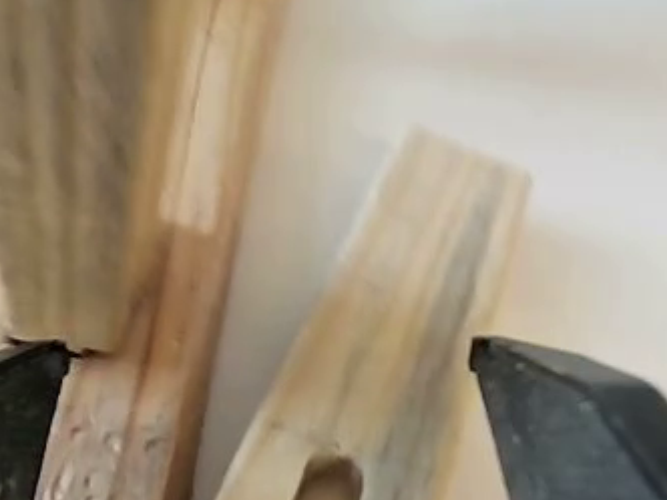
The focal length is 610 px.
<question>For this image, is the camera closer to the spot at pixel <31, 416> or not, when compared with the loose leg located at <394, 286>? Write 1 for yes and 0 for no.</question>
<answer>1</answer>
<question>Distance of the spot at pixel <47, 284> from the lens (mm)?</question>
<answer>Its depth is about 95 mm.</answer>
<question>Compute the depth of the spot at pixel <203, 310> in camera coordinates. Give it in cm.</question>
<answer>The spot at pixel <203, 310> sits about 12.4 cm away.</answer>
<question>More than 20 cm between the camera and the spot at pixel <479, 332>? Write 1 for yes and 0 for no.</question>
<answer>0</answer>
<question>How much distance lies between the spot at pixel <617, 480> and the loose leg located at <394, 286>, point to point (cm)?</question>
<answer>Roughly 7.3 cm.</answer>
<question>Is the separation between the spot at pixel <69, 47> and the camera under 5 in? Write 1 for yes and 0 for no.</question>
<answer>1</answer>
